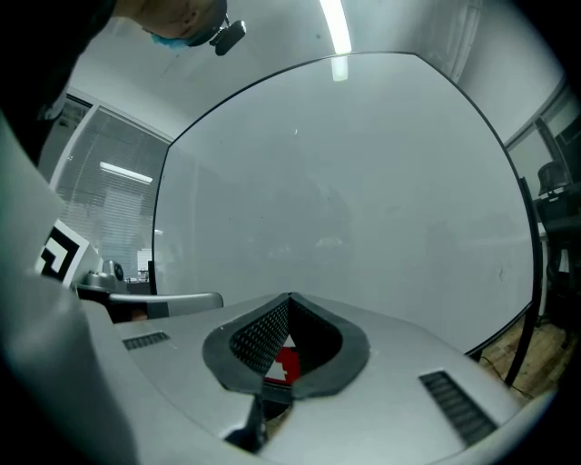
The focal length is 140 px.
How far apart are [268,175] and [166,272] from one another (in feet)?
1.345

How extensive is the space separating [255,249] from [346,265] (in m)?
0.143

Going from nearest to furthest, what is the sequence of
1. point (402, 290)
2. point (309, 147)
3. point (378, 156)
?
1. point (402, 290)
2. point (378, 156)
3. point (309, 147)

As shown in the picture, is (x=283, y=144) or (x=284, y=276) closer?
(x=284, y=276)

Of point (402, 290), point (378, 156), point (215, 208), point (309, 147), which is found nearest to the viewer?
point (402, 290)

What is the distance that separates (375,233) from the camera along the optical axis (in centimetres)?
16.8

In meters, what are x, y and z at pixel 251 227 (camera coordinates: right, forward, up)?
(-0.069, 0.230, 0.005)

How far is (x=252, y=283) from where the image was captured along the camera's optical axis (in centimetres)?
21.7

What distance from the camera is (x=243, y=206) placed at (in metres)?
0.241

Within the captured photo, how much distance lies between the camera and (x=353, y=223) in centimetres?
17.9

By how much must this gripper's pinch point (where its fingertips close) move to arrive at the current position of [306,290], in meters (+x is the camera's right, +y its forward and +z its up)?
(0.029, 0.081, -0.033)

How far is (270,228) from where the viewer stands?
218 millimetres

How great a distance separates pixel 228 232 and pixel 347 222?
0.679ft

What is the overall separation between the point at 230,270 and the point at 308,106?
0.362m

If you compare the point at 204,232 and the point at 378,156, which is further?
the point at 204,232

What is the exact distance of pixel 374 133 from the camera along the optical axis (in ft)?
0.592

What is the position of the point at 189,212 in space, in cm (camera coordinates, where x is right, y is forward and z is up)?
(-25.8, 30.0, 4.5)

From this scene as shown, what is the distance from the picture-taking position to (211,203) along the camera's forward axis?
273 millimetres

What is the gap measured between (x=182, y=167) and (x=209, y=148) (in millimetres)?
137

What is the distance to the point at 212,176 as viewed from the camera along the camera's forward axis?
0.934 ft

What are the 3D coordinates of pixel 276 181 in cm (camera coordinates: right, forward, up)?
(-2.5, 22.6, 8.4)

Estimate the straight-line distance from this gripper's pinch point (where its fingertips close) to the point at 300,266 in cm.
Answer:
9.1

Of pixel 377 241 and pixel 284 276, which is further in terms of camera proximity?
pixel 284 276

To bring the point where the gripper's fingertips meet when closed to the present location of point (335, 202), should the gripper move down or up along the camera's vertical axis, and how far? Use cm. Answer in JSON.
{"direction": "up", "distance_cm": 9.3}

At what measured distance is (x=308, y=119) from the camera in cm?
22.3

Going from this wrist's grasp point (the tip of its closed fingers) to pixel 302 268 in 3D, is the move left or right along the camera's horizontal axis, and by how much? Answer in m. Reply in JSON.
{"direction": "right", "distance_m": 0.024}

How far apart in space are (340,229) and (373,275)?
77 mm
